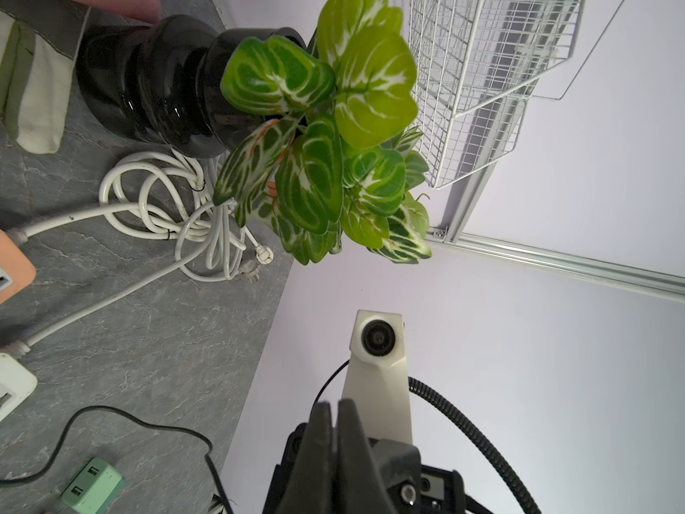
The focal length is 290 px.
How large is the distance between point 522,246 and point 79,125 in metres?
0.84

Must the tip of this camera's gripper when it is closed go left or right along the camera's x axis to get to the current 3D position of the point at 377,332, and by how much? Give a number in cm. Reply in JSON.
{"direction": "right", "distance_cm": 2.6}

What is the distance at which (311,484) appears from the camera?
0.06 m

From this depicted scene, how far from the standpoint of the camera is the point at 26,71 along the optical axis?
0.19 m

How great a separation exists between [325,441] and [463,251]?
2.546 ft

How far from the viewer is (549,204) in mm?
584

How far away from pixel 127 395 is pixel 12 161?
265 mm

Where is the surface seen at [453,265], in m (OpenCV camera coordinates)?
(0.286, 0.020, 0.771)

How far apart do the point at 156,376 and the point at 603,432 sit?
85.2 centimetres

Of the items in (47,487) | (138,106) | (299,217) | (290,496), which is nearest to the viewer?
(290,496)

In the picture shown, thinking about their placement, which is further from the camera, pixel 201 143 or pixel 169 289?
pixel 169 289

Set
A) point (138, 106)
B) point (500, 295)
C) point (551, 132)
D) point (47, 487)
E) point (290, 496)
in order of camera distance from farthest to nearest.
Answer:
point (500, 295) > point (551, 132) > point (47, 487) > point (138, 106) > point (290, 496)

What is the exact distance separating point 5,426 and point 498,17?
1.948ft

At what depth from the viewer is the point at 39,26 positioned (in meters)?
0.19

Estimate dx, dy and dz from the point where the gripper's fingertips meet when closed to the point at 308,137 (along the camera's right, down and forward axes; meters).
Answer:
(-0.011, -0.103, 0.043)

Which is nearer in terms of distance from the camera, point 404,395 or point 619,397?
point 404,395

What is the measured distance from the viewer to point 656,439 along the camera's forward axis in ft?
2.04

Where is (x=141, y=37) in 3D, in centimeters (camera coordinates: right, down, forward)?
(-16.3, -16.7, 22.2)

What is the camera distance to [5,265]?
0.18m

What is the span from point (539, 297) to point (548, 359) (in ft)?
0.43

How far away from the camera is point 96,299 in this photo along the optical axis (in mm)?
278

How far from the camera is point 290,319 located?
0.77 meters

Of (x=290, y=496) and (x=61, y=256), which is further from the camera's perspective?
(x=61, y=256)

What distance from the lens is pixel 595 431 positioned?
63.6 cm

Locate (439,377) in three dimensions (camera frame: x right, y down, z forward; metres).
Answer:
(0.226, 0.264, 0.696)

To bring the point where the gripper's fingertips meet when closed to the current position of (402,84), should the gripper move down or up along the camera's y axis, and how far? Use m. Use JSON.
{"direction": "up", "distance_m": 0.104}

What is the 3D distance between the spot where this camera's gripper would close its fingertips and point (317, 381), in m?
0.67
